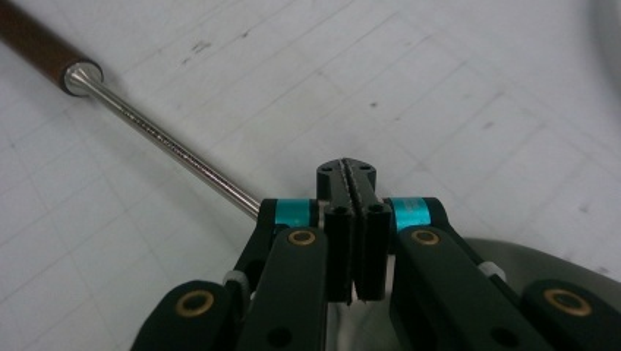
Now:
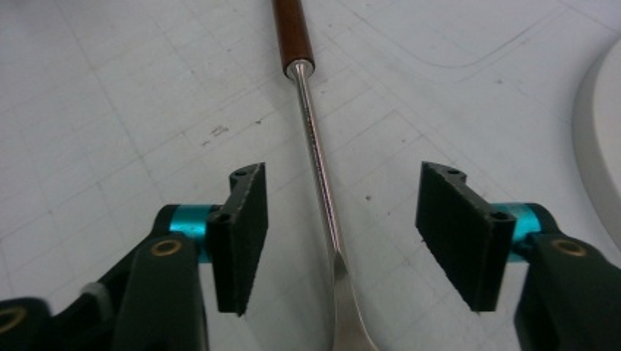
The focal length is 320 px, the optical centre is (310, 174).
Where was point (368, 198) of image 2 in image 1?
[374, 104]
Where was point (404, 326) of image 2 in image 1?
hidden
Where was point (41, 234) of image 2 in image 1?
[4, 169]
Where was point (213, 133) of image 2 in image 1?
[193, 50]
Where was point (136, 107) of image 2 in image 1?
[102, 28]
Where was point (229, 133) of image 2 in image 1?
[212, 48]
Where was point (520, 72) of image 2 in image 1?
out of view
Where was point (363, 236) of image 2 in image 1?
[371, 143]
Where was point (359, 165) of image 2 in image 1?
[361, 72]
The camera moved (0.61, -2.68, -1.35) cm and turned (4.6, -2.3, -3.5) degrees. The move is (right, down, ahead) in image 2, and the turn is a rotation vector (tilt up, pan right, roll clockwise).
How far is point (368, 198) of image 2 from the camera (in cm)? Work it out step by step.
Same point in image 1: (374, 104)
Lens distortion: small
Without the rotation = (374, 104) rotated by (-4.6, 2.3, 3.5) degrees = (390, 134)
Disparity in y = 134 - 198 = -64 px
Pixels from centre = 134 - 174 = -40 px
Depth = (focal length * move down - pixels from centre * move ahead) / disparity = (320 * (-2.68) - (-40) * (-1.35)) / (-64) = (-857.6 - 54) / (-64) = -911.6 / (-64) = 14.2 cm
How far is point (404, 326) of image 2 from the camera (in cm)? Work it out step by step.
Same point in image 1: hidden, so can't triangulate
Depth by eye ~ 11.9 cm
